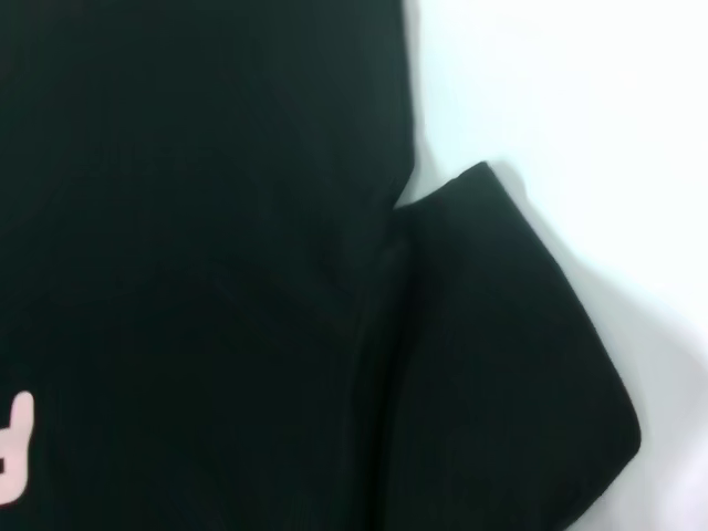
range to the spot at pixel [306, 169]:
28.0 cm
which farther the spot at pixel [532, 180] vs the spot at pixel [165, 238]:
the spot at pixel [165, 238]
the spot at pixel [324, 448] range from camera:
23.4 cm
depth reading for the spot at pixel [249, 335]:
26.3 cm
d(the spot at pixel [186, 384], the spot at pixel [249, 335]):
3.3 cm
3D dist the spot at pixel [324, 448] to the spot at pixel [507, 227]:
10.0 cm
